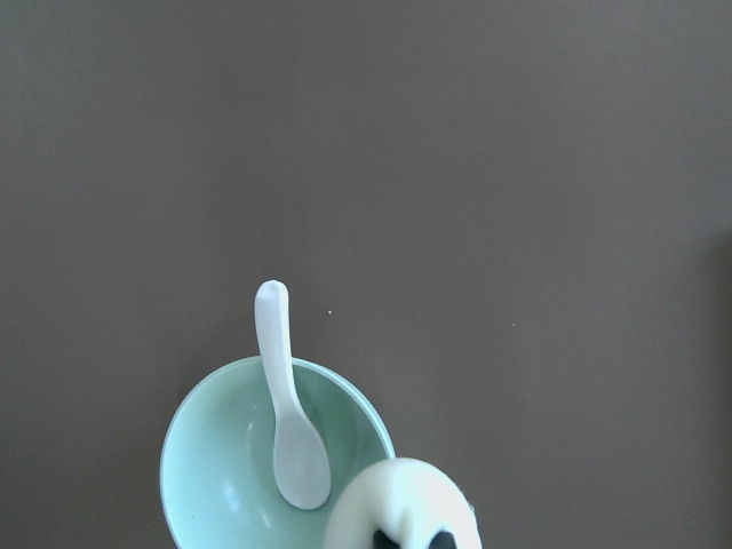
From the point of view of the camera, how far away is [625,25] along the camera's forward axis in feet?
0.977

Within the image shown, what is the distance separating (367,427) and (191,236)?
0.584 ft

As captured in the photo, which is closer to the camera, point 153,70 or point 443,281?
point 443,281

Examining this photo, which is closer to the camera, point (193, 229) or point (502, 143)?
point (502, 143)

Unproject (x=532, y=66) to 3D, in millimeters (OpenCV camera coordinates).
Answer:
(96, -120, 309)

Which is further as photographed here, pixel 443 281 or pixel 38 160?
pixel 38 160

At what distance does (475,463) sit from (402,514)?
15.9cm

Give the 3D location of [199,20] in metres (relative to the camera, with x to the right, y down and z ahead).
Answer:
(-0.116, -0.174, 0.364)

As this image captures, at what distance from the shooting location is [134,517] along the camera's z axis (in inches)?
14.08

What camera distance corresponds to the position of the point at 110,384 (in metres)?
0.367

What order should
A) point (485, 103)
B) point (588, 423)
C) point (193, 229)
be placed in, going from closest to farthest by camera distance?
1. point (588, 423)
2. point (485, 103)
3. point (193, 229)

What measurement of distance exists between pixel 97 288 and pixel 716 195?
0.392m

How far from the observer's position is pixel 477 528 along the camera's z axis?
30.2 centimetres

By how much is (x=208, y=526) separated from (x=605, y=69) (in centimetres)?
34.2

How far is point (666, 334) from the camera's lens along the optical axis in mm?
285

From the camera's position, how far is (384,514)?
0.162 meters

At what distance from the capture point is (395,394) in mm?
319

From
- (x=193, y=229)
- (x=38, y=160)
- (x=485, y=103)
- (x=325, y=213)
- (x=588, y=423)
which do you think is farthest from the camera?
(x=38, y=160)

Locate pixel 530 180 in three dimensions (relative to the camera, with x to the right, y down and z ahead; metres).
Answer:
(0.094, -0.054, 0.306)

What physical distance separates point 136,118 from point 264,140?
101mm

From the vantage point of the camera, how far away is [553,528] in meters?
0.294

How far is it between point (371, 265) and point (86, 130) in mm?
235

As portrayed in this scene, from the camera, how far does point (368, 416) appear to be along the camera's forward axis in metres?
0.262
